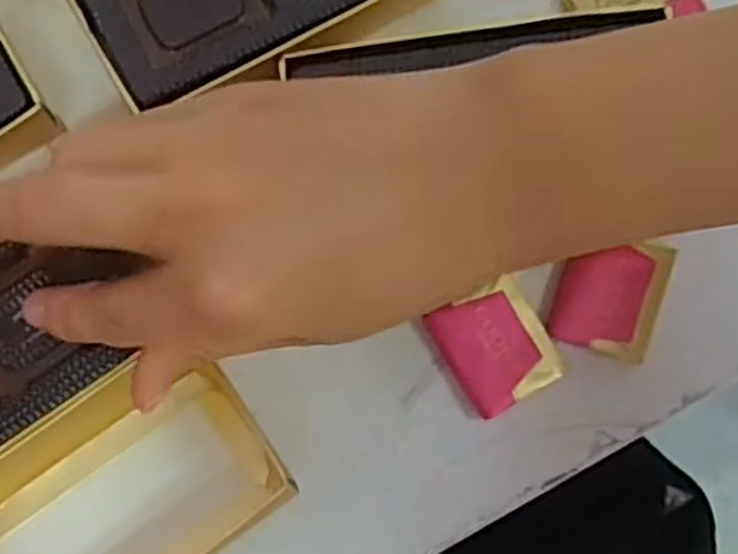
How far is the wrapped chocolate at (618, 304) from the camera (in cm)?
27.0
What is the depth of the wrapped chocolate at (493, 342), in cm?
27.0
